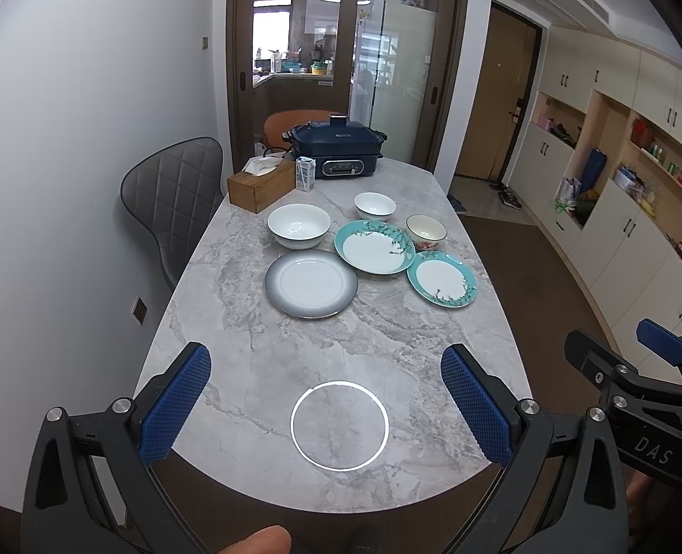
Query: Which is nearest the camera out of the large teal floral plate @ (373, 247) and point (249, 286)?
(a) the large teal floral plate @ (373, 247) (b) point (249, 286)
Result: (b) point (249, 286)
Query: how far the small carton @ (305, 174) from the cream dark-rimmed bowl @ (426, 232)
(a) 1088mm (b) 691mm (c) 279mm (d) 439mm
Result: (d) 439mm
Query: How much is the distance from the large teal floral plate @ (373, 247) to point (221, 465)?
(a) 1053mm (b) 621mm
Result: (b) 621mm
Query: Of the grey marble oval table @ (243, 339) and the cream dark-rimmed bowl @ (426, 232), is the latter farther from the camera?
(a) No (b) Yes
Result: (b) Yes
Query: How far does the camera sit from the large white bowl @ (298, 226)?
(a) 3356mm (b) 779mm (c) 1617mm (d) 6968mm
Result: (b) 779mm
